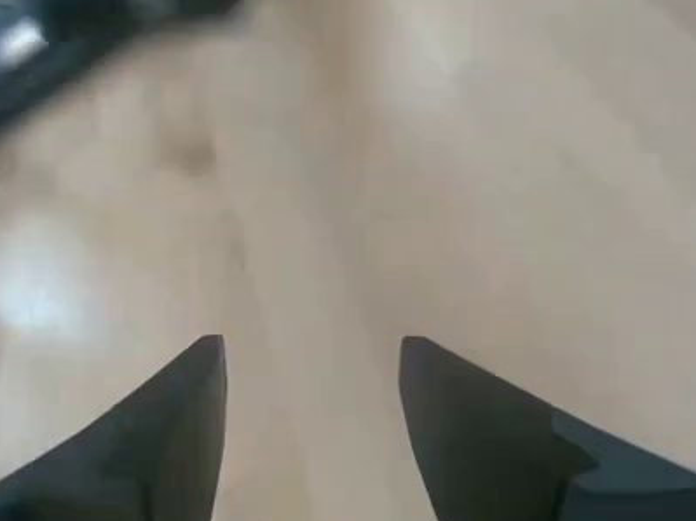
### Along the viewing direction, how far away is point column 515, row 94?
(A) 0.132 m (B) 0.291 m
(B) 0.291 m

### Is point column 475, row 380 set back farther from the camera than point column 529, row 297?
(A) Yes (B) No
(B) No

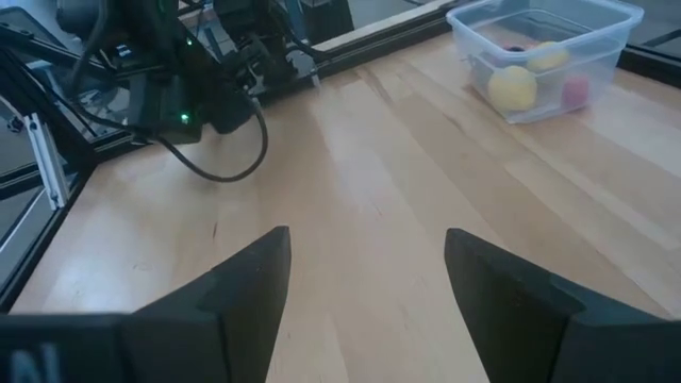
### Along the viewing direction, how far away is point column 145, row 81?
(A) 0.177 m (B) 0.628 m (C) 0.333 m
(C) 0.333 m

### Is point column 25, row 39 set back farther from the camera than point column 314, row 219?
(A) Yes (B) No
(A) Yes

